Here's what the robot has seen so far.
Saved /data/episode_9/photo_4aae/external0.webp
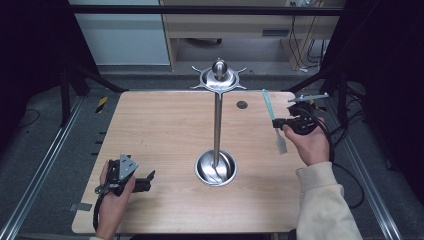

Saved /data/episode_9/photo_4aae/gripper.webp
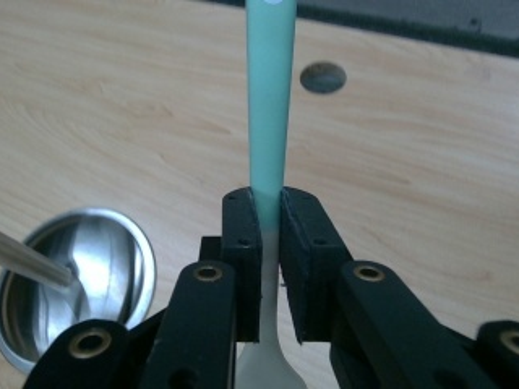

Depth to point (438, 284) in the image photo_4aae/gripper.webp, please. Roughly 0.278 m from the viewpoint.
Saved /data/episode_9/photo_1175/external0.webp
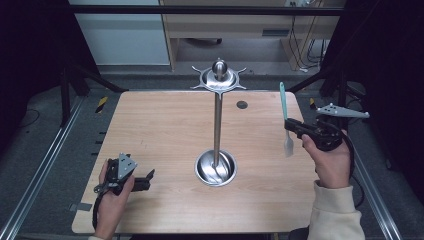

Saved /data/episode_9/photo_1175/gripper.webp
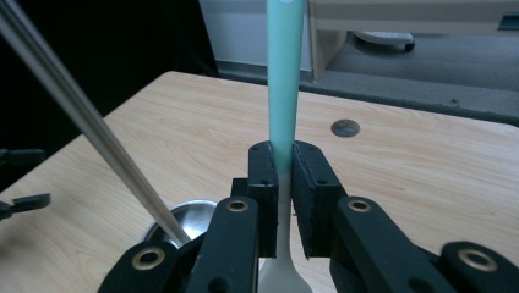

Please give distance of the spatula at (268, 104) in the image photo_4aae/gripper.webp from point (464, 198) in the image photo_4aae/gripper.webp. About 0.285 m.
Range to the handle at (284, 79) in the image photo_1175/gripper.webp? Approximately 0.084 m.
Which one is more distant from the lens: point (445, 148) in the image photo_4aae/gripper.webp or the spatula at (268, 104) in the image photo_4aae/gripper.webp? The farther one is point (445, 148) in the image photo_4aae/gripper.webp.
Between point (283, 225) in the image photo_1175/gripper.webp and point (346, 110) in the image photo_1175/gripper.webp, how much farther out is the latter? 0.375 m behind.
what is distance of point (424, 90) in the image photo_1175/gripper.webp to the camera Point (424, 90) in the image photo_1175/gripper.webp sits about 1.396 m away.
